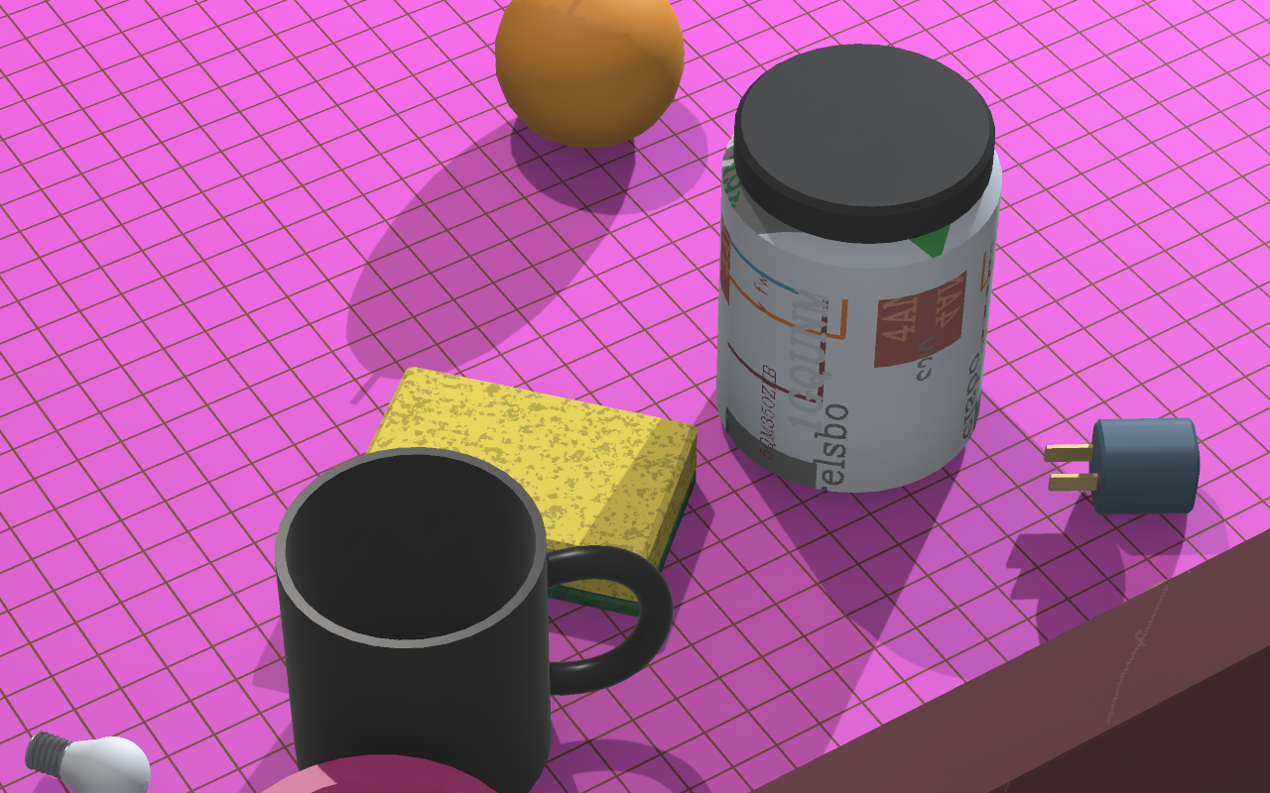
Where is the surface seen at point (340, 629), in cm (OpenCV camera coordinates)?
(-8.1, 6.4, 97.1)

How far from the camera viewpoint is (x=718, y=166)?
123.5 cm

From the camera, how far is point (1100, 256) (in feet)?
3.945

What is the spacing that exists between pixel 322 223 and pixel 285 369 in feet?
0.235

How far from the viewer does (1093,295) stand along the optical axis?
118.9 cm

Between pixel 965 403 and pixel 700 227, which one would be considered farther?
pixel 700 227

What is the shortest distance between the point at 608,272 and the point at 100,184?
182mm

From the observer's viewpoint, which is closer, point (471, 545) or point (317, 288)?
point (471, 545)

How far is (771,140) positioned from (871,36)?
23.8 cm

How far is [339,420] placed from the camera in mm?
1147

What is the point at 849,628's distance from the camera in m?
1.084

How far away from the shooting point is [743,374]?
110.5cm

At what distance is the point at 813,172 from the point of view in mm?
1047

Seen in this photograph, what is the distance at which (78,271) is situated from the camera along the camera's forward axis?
47.11 inches

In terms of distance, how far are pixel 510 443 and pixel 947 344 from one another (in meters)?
0.140

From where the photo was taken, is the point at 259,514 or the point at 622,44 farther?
the point at 622,44

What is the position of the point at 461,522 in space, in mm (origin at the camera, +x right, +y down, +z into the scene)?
(-51, 37, 1036)
